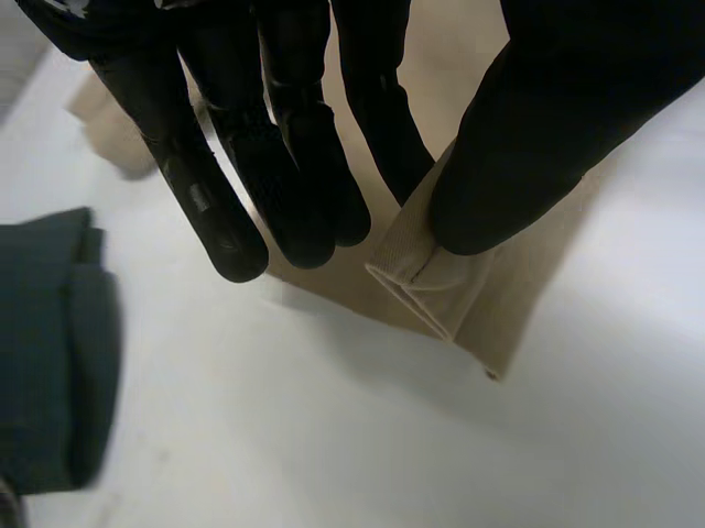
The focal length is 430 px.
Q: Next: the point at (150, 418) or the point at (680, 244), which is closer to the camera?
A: The point at (680, 244) sits closer.
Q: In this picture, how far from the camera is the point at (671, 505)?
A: Its depth is about 5.6 inches.
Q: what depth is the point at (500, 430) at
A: Roughly 6.7 inches from the viewpoint.
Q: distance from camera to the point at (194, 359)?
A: It's roughly 9.8 inches from the lens.
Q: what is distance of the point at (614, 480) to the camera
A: The depth is 5.9 inches.
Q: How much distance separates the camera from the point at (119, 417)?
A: I'd estimate 10.1 inches.
